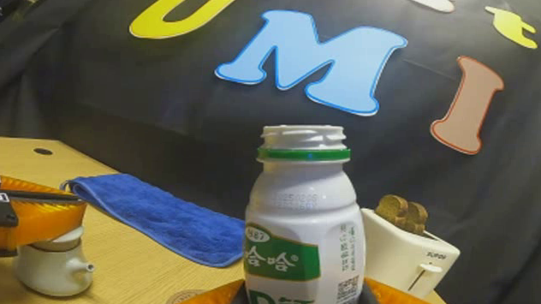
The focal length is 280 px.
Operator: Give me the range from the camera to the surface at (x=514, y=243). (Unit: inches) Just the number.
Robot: 18.2
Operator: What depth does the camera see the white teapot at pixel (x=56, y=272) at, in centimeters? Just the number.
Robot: 14.8
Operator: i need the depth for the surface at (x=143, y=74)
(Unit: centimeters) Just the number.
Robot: 68.6
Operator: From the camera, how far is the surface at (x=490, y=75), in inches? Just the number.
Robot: 20.4
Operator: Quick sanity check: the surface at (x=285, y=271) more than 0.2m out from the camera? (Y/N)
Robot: N
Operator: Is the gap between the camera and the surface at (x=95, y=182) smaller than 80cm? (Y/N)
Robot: Y
